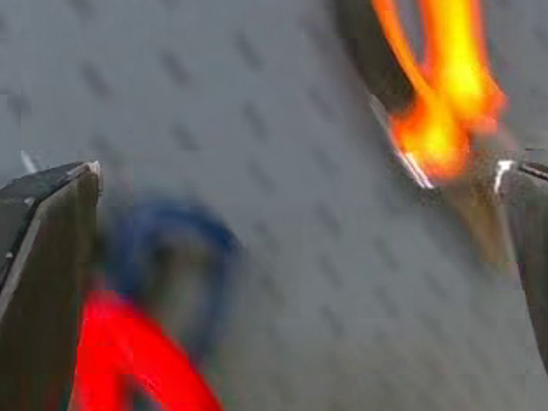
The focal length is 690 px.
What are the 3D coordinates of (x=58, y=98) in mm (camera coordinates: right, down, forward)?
(-64, -32, 202)

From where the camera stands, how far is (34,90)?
198 mm

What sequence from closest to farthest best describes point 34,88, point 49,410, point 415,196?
1. point 49,410
2. point 34,88
3. point 415,196

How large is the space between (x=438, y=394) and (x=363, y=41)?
0.599 ft

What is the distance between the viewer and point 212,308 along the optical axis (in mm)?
232

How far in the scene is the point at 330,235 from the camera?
0.26 m

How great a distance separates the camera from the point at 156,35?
20.4 centimetres

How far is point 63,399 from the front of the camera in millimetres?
86

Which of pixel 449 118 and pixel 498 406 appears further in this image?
pixel 498 406

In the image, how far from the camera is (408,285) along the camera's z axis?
29.4cm

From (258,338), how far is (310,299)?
25 mm

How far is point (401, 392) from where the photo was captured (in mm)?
324

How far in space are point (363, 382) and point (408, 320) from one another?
0.03 meters

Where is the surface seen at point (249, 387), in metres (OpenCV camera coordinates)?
(-0.010, 0.072, 0.284)

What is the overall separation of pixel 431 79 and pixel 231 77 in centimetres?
6.8

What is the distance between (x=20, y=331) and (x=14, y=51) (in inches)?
5.53

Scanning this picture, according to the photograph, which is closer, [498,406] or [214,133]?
[214,133]

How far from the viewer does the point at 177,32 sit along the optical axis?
206 mm

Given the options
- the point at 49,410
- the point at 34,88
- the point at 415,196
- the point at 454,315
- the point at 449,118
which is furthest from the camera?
the point at 454,315

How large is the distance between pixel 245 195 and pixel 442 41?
0.08 metres

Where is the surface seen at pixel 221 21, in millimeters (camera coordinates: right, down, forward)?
(-16, -57, 209)

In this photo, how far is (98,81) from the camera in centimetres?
20.4

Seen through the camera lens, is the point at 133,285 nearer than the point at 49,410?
No
